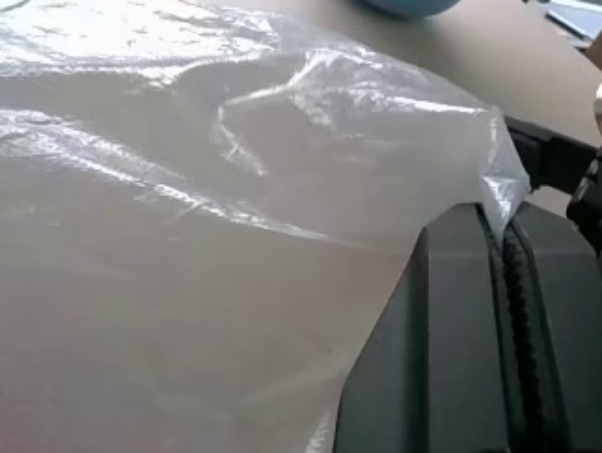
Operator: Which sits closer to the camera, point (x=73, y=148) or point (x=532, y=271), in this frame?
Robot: Point (x=532, y=271) is closer.
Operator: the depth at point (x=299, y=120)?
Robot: Point (x=299, y=120) sits about 12.0 cm away.
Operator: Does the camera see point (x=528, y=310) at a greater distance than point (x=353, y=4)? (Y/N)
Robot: N.
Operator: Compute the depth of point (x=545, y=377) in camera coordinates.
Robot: It's 6.3 cm away.
